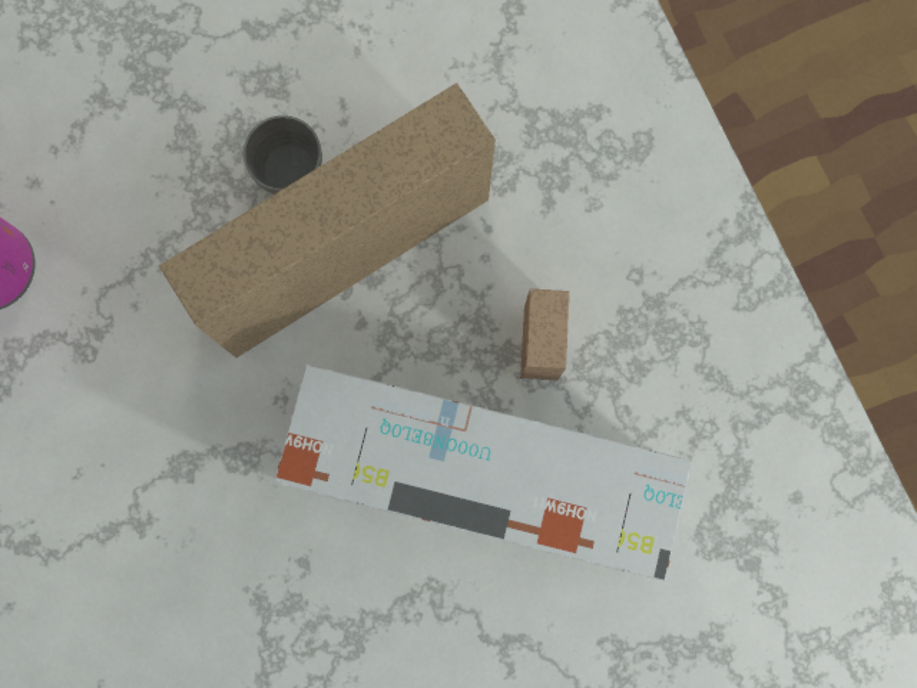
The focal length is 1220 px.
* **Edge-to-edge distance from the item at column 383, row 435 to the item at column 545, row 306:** 3.6cm
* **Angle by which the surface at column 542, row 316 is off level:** 0°
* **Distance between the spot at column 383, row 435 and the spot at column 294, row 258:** 12.3cm
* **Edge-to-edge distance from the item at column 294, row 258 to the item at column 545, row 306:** 7.8cm
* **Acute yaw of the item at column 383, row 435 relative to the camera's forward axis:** 78°
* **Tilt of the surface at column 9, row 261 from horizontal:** 90°
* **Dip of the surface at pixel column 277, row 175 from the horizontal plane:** 1°
